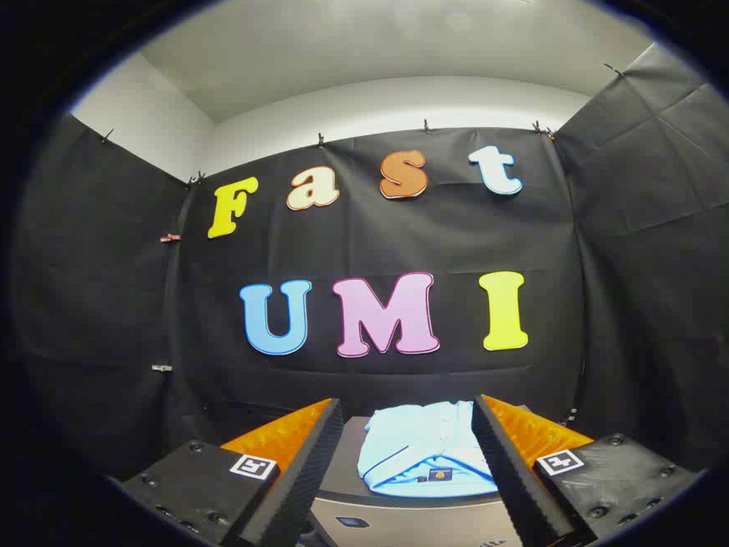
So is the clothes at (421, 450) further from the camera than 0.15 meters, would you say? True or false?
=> True.
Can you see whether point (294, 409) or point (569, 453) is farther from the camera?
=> Point (294, 409).
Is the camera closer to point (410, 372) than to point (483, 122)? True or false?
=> True.
